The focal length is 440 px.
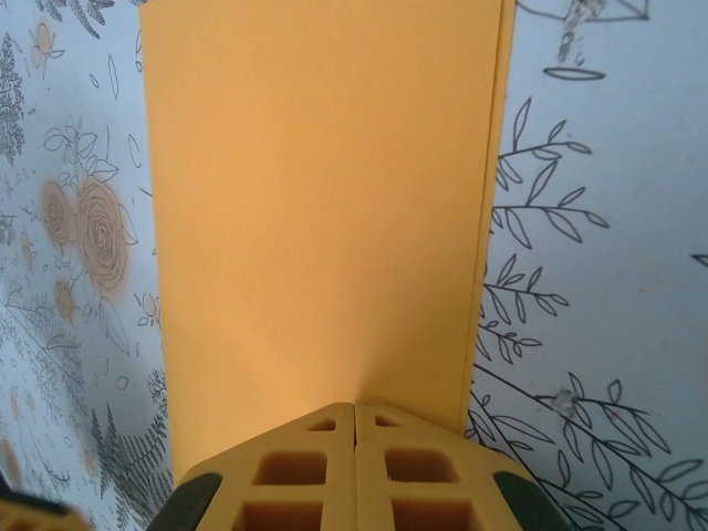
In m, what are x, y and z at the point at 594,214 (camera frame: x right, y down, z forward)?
(0.033, -0.007, 0.060)

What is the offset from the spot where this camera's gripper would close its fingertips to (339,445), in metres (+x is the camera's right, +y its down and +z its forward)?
(-0.003, -0.004, -0.022)

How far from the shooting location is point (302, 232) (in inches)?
3.72

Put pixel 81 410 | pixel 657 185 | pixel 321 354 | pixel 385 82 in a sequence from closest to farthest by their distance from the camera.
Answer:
pixel 657 185 < pixel 385 82 < pixel 321 354 < pixel 81 410

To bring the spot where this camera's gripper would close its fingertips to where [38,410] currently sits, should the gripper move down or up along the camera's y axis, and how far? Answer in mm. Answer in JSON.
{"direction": "down", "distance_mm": 51}

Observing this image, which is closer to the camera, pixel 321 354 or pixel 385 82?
pixel 385 82

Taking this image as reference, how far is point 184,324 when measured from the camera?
0.433ft

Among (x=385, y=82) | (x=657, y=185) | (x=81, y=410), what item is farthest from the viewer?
(x=81, y=410)

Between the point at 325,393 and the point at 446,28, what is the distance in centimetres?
7.6

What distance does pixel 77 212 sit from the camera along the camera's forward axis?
0.168 meters

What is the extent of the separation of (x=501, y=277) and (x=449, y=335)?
0.57 inches

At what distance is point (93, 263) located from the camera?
167mm

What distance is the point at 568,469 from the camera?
0.069 metres

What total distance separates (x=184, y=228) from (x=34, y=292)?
0.149 m

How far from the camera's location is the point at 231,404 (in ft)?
0.406

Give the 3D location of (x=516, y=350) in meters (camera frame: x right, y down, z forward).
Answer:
(0.026, 0.014, 0.071)

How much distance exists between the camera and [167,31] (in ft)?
0.368

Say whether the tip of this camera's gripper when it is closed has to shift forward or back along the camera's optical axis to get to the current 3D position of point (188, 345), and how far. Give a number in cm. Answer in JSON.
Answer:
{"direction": "forward", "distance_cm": 3.9}

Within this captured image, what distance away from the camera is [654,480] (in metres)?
0.061

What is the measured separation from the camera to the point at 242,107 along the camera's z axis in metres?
0.100

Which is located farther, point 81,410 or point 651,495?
point 81,410

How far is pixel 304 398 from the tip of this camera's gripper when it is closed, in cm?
1.6

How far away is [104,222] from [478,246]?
13.9 cm

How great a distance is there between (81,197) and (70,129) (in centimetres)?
2.5

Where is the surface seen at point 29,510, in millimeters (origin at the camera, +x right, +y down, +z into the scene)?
(-113, 85, 150)

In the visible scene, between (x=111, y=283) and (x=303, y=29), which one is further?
(x=111, y=283)

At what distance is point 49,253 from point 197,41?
0.143 metres
